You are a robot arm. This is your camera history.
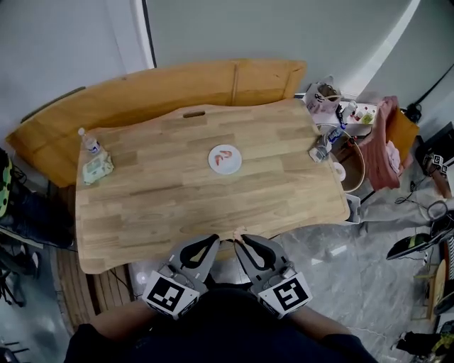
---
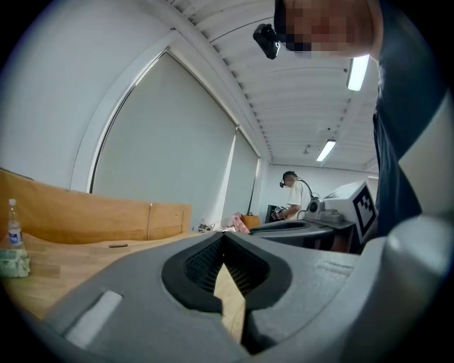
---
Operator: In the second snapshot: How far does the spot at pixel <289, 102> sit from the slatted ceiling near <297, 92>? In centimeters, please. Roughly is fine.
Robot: 29 cm
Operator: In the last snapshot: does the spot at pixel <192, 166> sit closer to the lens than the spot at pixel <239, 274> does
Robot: No
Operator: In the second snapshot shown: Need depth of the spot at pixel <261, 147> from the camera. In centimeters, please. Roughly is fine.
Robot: 348 cm
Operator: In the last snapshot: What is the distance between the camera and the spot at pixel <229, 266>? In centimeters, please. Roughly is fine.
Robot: 9 cm
